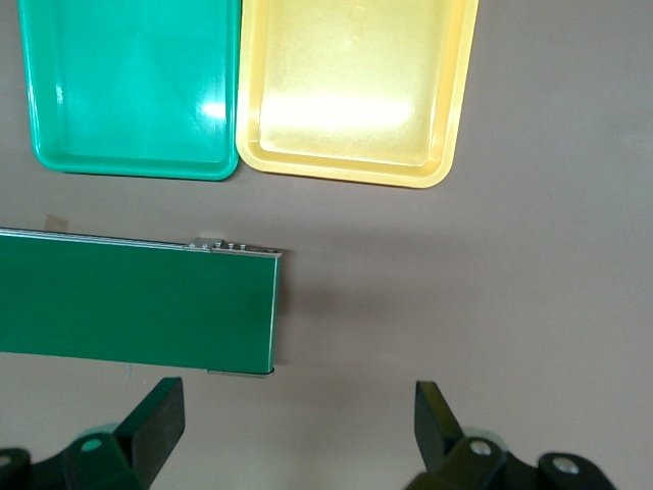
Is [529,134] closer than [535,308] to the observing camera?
Yes

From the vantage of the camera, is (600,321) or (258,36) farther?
(600,321)

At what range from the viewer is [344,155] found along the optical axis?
505mm

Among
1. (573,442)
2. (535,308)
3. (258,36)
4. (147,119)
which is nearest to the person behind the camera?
(258,36)

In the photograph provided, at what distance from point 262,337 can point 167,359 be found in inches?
4.77

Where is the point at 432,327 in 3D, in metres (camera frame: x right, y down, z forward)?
(0.144, 0.112, 0.550)

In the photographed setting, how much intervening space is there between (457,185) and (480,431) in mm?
364

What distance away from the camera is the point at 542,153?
503 millimetres

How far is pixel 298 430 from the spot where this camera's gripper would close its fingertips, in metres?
0.471

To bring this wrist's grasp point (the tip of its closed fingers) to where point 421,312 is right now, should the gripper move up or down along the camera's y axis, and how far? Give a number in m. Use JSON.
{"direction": "down", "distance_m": 0.032}

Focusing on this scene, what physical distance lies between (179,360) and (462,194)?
0.417m

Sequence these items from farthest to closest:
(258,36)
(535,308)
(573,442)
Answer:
(573,442), (535,308), (258,36)

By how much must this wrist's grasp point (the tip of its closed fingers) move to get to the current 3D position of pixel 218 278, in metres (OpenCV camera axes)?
(-0.119, -0.023, 0.303)

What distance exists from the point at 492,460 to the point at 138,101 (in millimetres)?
538

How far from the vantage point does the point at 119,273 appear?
465mm

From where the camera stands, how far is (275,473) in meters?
0.598

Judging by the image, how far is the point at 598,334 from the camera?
21.74 inches

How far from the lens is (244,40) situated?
1.486 feet

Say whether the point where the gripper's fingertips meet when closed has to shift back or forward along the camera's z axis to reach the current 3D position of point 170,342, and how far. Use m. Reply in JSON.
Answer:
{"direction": "forward", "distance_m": 0.319}

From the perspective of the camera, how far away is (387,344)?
555 millimetres

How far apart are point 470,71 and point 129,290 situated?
49.3 centimetres

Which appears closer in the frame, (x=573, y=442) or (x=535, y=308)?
(x=535, y=308)

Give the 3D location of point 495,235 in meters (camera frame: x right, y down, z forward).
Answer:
(0.222, -0.015, 0.525)

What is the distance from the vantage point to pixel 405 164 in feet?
1.662

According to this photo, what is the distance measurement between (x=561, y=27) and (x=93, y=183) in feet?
2.029

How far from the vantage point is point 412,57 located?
0.481 meters

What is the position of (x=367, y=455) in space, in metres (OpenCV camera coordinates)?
(0.058, 0.315, 0.591)
